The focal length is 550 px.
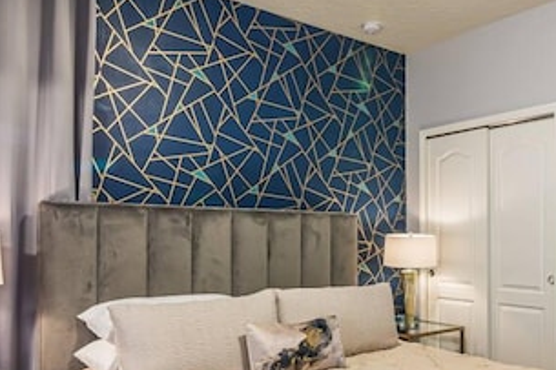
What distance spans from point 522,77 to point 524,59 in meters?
0.12

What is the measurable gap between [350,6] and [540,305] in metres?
2.27

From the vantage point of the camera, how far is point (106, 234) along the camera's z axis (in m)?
2.81

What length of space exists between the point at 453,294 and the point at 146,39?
268cm

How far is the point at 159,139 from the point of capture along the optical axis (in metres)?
3.27

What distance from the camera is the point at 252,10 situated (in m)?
3.68

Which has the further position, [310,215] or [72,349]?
[310,215]

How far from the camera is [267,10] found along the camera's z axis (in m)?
3.71

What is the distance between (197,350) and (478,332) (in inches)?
91.3

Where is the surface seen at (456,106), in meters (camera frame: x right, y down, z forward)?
(1.33, -0.57, 4.02)

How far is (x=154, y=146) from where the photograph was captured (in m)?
3.24

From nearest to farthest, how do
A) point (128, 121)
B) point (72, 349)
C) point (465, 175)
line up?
point (72, 349)
point (128, 121)
point (465, 175)

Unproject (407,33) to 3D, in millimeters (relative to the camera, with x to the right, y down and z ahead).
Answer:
(946, -1071, 4018)

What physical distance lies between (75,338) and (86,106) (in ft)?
3.84

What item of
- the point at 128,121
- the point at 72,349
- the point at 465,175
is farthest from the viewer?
the point at 465,175

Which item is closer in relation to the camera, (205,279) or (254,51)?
(205,279)

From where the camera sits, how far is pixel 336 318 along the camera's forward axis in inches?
107

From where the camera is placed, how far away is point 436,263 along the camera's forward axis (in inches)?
153

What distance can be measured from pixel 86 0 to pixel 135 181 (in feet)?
3.09

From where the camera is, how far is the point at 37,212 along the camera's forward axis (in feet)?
9.28

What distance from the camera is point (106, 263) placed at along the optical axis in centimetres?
279

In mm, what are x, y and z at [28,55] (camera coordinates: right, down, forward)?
(-1181, -601, 2904)

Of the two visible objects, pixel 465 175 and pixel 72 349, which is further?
pixel 465 175
